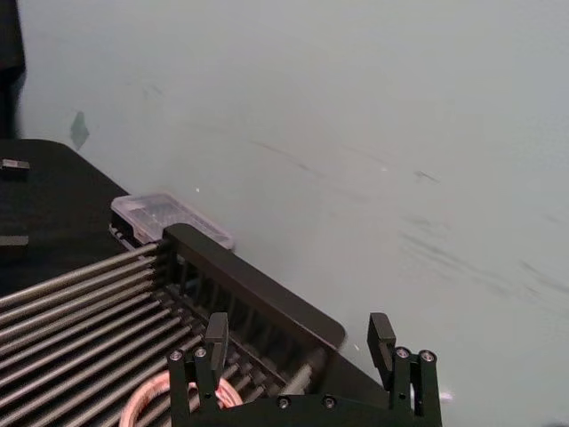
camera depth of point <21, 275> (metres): 0.376
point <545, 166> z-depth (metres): 0.262
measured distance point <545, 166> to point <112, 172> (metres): 0.644
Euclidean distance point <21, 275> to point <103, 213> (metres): 0.169
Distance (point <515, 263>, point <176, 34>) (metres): 0.487
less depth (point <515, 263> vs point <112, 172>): point <515, 263>
